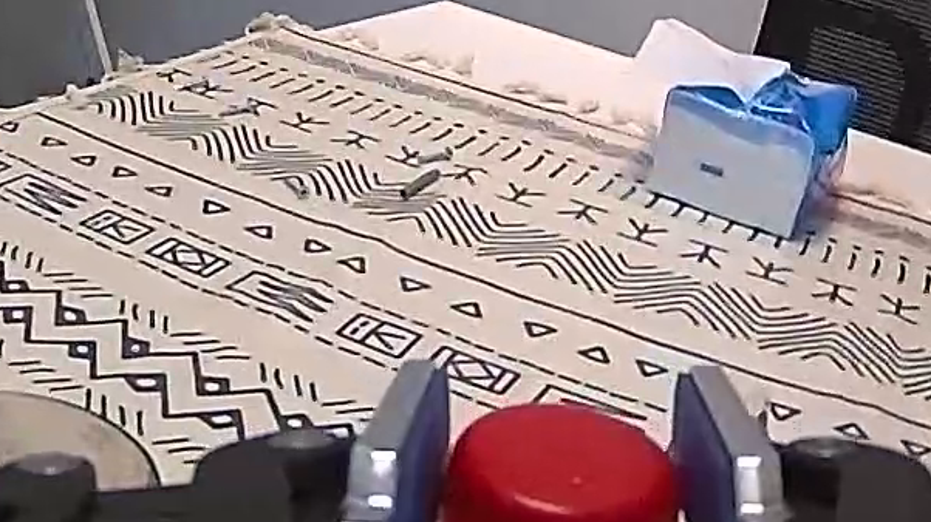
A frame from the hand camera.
the blue tissue box seen at (740,158) width	112 mm.
measured distance the blue tissue box seen at (740,158) to the red cap seen at (559,499)	585 mm.
